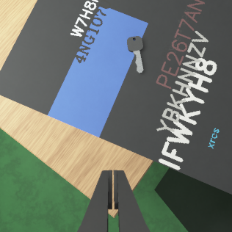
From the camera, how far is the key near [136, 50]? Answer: 22.2 centimeters
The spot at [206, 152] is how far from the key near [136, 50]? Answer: 15.4 centimeters
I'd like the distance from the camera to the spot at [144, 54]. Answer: 22.5 centimeters
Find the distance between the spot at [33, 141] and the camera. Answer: 20.8 centimeters
